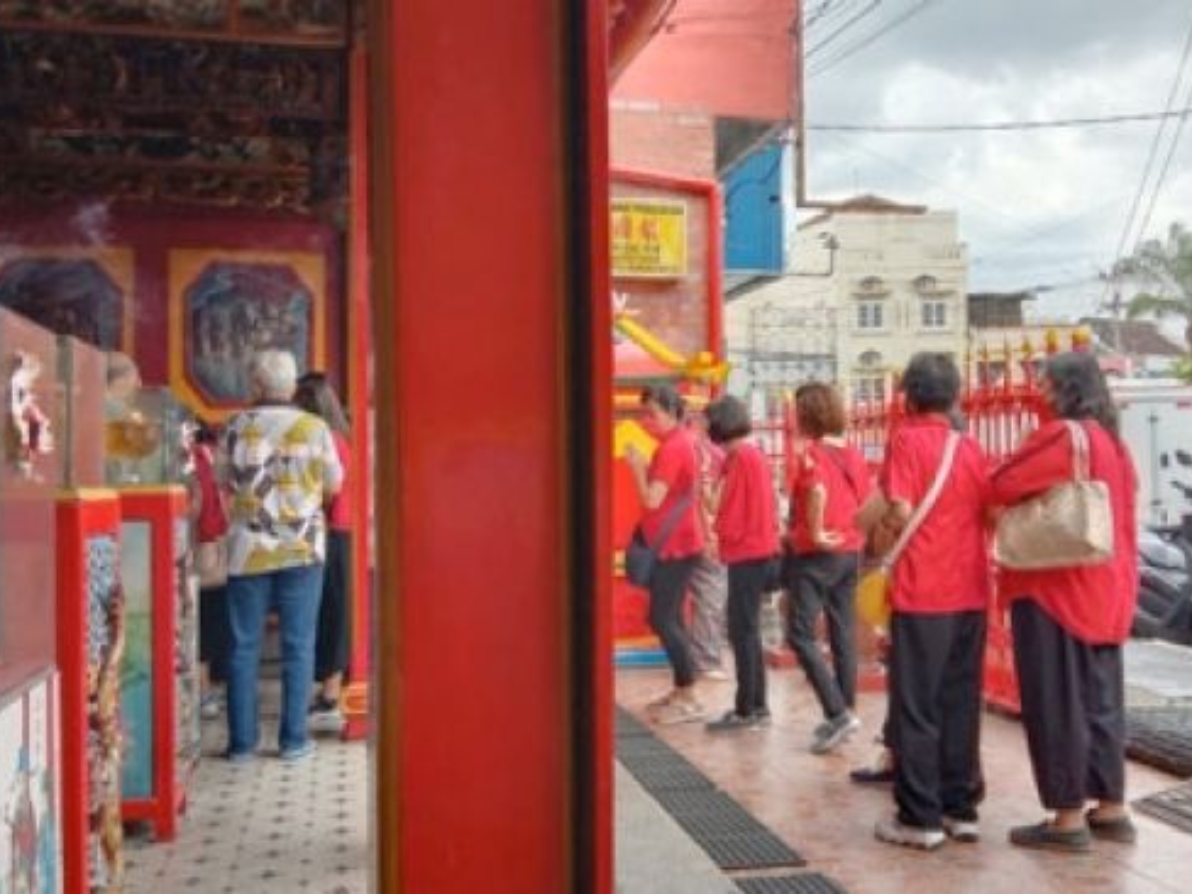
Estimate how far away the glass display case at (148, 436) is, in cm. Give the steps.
Edge pixels: (148, 387), (148, 484)
Actual span ≈ 33.8 cm
Apparent span = 484 − 387 = 97 px
Focal length ≈ 1420 px
Depth = focal length × actual span / apparent span = 1420 × 33.8 / 97 = 494.8 cm
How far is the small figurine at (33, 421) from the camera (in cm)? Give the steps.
Edge pixels: (25, 351), (32, 477)
Actual span ≈ 26.9 cm
Apparent span = √((32 − 25)² + (477 − 351)²) = 126 px
Depth = focal length × actual span / apparent span = 1420 × 26.9 / 126 = 303.2 cm
